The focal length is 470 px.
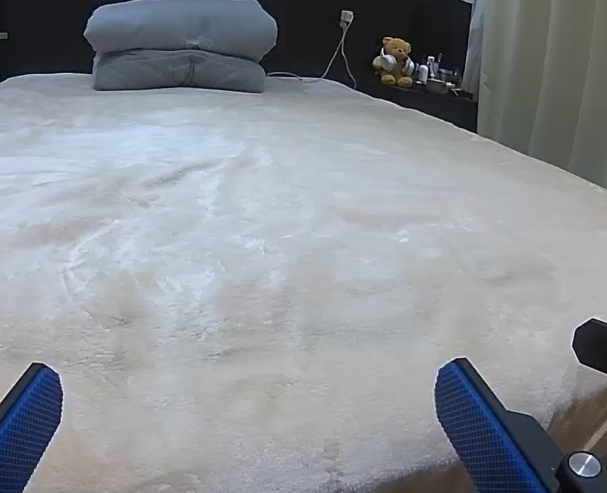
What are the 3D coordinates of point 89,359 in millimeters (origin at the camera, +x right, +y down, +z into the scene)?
(-129, 70, 259)

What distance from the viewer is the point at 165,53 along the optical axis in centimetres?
147.8

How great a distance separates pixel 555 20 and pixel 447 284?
6.060 ft

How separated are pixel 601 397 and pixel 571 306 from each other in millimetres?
99

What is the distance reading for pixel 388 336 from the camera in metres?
0.338

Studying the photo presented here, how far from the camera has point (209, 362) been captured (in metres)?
0.286

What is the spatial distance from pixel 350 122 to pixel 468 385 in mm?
1071

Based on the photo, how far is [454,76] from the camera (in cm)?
233.8

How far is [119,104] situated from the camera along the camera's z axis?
3.684 ft

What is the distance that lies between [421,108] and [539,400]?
6.819 ft

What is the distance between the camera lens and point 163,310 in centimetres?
31.5

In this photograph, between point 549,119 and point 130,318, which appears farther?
point 549,119

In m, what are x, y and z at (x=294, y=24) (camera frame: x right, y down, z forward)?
(-0.022, -1.033, 2.020)

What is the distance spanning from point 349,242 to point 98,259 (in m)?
0.230

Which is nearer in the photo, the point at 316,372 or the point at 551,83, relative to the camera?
the point at 316,372

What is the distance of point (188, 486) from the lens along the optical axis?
21.6cm

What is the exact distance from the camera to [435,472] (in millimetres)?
267

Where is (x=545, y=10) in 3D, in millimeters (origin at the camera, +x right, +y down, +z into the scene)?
(1126, -1046, 1722)

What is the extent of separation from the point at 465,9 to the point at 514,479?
2.763m

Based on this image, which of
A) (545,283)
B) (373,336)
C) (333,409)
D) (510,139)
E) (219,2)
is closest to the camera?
(333,409)

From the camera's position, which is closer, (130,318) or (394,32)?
(130,318)

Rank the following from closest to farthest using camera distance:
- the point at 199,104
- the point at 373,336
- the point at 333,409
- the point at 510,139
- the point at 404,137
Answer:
the point at 333,409 < the point at 373,336 < the point at 404,137 < the point at 199,104 < the point at 510,139

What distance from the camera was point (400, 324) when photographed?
350 mm
